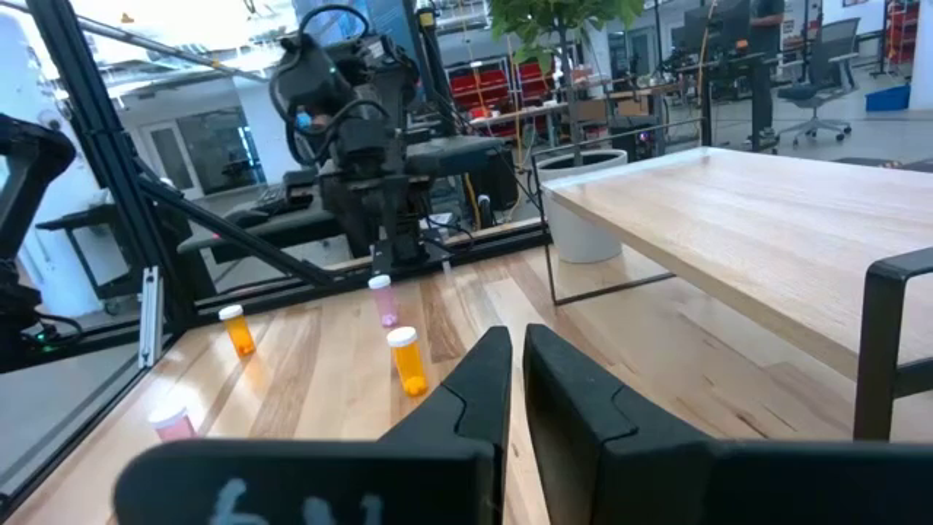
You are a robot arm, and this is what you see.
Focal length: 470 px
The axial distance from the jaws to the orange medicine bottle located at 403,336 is two hundred eighty millimetres.
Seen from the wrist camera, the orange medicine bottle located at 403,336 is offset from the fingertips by seventy-three millimetres left.
